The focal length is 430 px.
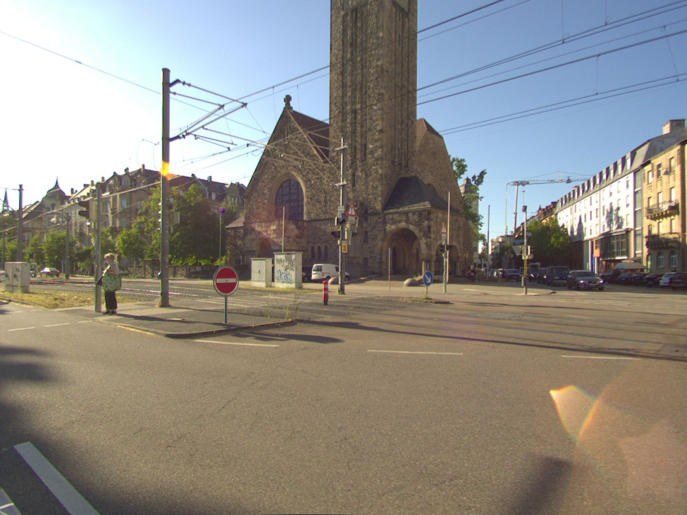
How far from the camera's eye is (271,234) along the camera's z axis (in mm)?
48198

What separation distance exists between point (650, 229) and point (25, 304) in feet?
229

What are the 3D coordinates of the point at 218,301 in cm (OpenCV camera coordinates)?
(-511, 172, 1720)

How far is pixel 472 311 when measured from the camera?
13660mm

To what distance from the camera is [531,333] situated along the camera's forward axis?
29.4 feet

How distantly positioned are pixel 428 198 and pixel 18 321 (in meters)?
36.8

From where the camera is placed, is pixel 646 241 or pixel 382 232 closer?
pixel 382 232

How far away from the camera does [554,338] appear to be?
27.4 ft

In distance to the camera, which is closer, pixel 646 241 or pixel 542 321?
pixel 542 321

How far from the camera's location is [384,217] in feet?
142

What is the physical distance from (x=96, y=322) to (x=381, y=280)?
3333cm

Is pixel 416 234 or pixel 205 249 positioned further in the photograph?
pixel 205 249

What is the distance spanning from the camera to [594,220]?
83.0 m

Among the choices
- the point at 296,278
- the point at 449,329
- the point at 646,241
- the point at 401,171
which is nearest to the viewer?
the point at 449,329

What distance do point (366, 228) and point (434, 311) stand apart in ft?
104

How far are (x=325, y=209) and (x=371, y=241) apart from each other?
7296mm

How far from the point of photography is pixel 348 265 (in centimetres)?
4543

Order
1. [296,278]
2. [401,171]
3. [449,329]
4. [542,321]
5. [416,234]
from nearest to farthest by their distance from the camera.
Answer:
[449,329]
[542,321]
[296,278]
[416,234]
[401,171]

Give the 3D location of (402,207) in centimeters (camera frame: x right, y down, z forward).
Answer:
(568, -471, 4208)

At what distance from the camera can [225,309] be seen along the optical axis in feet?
43.2

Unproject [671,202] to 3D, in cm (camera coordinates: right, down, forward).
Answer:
(3843, -634, 5365)

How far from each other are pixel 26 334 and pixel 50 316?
10.8 ft

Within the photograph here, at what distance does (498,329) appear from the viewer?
373 inches
